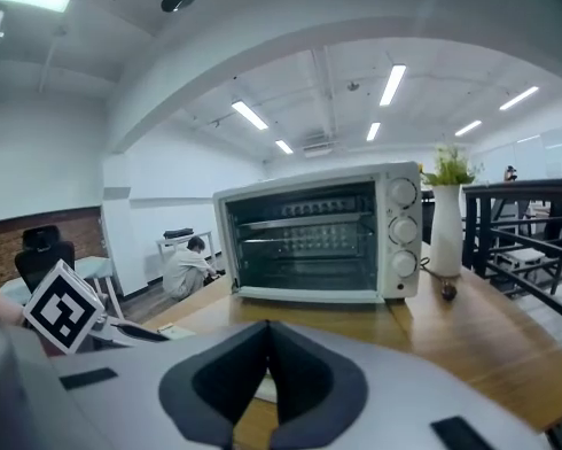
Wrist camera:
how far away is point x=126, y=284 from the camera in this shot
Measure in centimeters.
196.7 cm
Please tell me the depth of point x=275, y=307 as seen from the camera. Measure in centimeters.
35.8 cm
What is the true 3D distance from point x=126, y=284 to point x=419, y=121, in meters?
7.923 m
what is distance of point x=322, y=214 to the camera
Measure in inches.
13.7 in
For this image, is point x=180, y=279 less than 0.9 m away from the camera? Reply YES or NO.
NO
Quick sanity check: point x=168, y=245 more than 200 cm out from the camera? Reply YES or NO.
YES
